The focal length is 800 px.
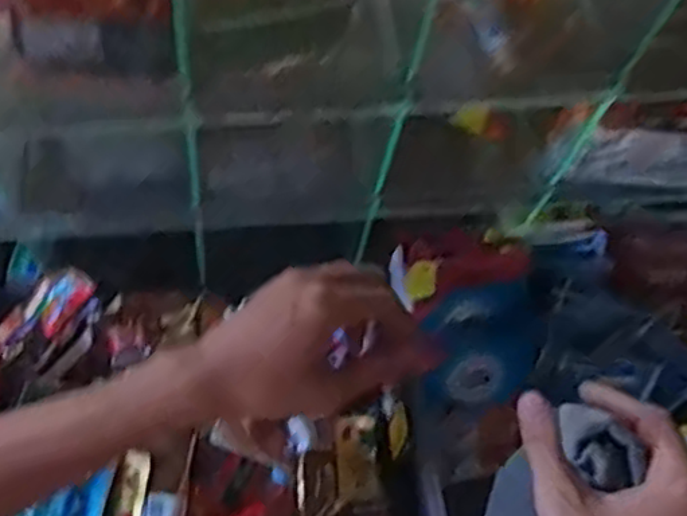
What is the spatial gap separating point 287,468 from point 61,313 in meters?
0.202

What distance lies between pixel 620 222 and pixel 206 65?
347 millimetres

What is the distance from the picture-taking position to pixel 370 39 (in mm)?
631

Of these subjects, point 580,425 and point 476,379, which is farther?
point 476,379

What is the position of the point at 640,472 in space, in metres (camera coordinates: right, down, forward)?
(0.151, 0.113, 0.440)

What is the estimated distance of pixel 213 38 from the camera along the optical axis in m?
0.621

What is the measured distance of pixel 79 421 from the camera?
1.431 ft

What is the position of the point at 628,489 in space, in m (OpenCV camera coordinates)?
(0.144, 0.122, 0.436)

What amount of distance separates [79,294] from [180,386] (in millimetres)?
165

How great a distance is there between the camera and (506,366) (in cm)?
60.3

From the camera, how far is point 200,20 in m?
0.605

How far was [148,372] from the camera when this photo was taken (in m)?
0.464

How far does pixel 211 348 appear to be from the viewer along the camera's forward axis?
1.537ft

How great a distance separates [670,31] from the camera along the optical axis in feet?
1.850

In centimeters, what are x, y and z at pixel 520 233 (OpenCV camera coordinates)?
(13.2, -1.6, 65.8)

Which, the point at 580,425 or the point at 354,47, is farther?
the point at 354,47

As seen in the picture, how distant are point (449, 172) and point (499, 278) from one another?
26.8cm

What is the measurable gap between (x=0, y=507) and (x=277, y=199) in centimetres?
35.5

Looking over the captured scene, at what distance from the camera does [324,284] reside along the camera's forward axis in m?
0.471

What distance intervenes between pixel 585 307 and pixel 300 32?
30.1cm
